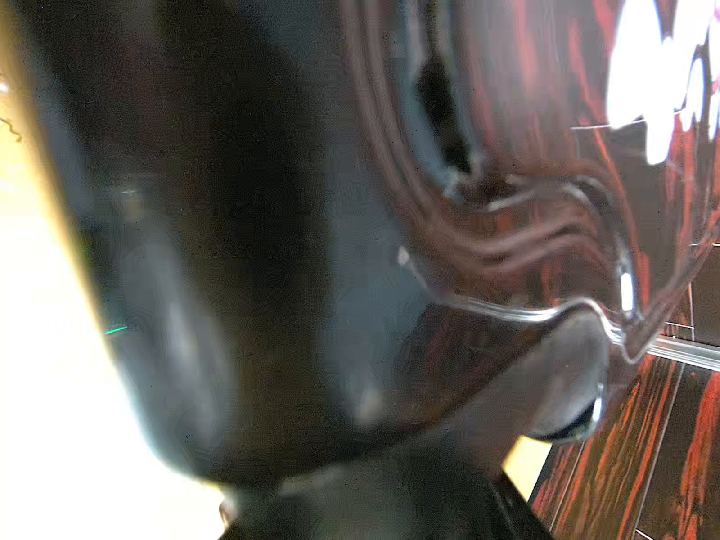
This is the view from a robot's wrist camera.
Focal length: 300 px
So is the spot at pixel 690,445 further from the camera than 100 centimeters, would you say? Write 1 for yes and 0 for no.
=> 0
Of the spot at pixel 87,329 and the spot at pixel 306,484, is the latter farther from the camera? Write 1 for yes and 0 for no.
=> 0
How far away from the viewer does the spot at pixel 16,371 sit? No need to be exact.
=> The spot at pixel 16,371 sits about 18 centimeters away.
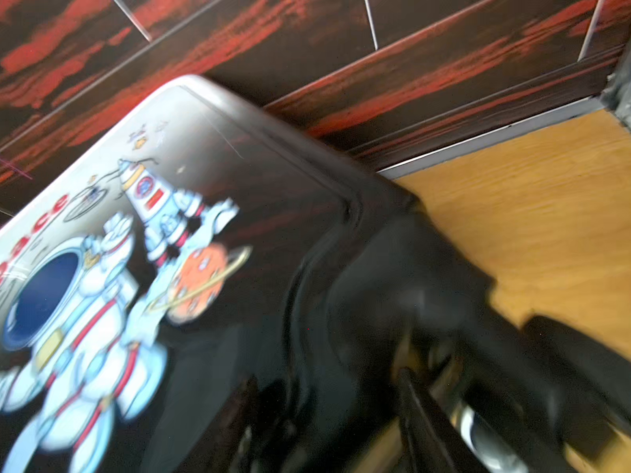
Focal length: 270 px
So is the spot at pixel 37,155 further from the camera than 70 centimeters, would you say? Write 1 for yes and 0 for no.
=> 0
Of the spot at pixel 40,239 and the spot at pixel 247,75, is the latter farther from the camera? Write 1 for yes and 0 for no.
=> 1
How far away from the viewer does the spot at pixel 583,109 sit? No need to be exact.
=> The spot at pixel 583,109 sits about 35 centimeters away.
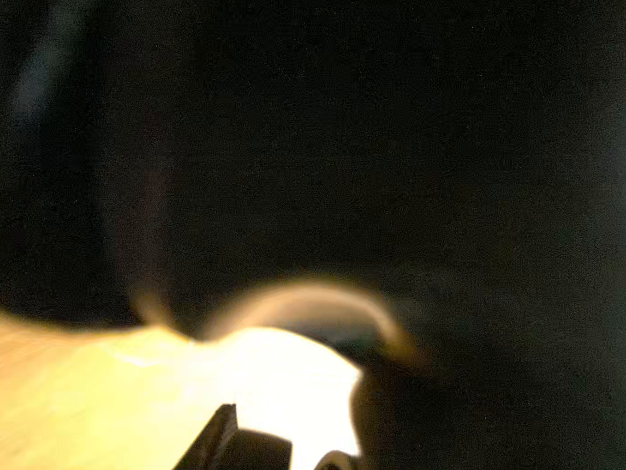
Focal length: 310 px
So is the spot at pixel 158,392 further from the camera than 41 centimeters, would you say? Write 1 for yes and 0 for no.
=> 0
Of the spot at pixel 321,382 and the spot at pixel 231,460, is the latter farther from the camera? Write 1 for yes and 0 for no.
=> 0
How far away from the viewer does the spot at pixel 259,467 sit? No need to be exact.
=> The spot at pixel 259,467 sits about 7 centimeters away.
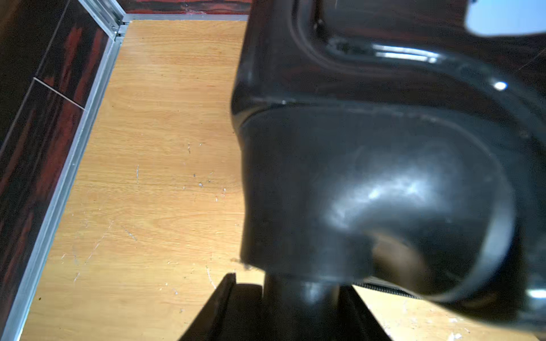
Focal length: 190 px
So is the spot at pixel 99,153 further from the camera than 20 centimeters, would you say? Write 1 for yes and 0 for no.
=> 1
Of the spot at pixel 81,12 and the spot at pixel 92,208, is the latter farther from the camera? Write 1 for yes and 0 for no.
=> 0
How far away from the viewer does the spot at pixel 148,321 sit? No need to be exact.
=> The spot at pixel 148,321 sits about 24 centimeters away.
